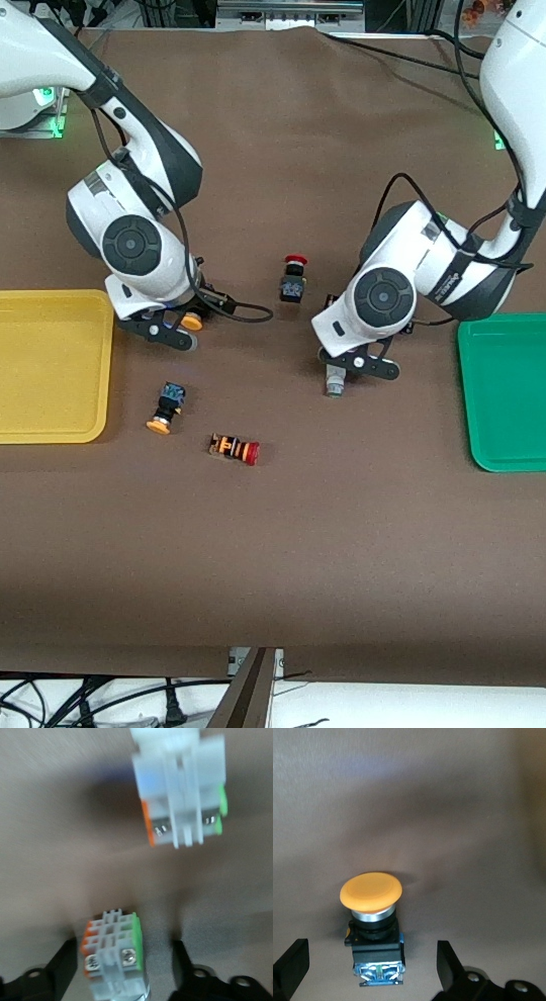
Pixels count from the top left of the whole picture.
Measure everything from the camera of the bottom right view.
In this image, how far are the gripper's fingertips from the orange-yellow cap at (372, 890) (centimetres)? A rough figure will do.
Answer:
5
